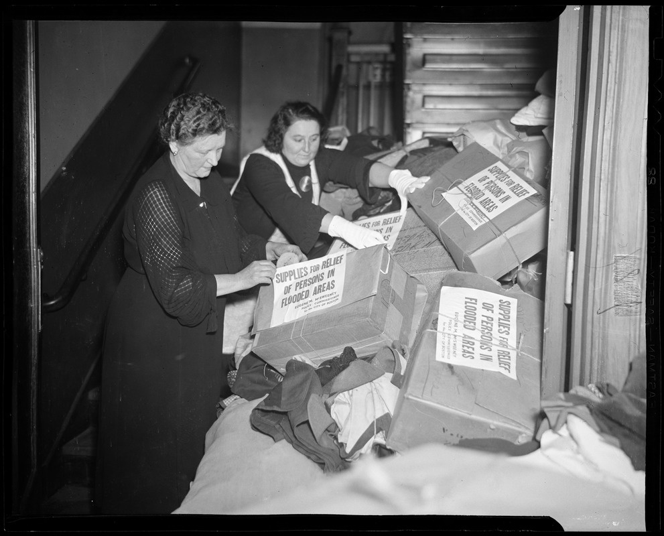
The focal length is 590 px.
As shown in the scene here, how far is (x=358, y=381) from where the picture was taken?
1.63 metres

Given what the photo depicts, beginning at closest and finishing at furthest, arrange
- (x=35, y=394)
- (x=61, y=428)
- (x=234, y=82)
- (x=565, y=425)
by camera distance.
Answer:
1. (x=565, y=425)
2. (x=35, y=394)
3. (x=61, y=428)
4. (x=234, y=82)

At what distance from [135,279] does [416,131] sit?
81.1 inches

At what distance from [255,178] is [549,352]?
131 centimetres

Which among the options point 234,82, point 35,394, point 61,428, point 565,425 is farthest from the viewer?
point 234,82

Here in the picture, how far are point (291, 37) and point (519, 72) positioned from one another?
2607 millimetres

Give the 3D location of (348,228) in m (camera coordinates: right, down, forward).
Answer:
(0.06, -0.14, 2.09)

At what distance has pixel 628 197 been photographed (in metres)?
1.58

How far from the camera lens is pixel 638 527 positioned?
60.7 inches

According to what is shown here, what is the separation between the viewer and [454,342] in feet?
5.34

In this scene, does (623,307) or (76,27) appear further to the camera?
(76,27)

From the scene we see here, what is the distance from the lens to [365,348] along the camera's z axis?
1721 millimetres

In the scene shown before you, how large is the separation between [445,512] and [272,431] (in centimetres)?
53

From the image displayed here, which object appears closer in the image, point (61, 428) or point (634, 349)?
point (634, 349)

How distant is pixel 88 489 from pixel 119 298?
3.43 feet

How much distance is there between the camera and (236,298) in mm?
2383

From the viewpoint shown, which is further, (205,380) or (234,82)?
(234,82)

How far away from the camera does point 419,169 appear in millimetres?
2391

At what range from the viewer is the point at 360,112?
505cm

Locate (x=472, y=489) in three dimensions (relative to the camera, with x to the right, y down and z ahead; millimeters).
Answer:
(374, 591, 1569)

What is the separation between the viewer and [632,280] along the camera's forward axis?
62.9 inches

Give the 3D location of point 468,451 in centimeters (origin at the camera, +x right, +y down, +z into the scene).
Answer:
(35, 48, 153)

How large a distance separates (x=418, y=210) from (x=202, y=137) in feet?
2.56
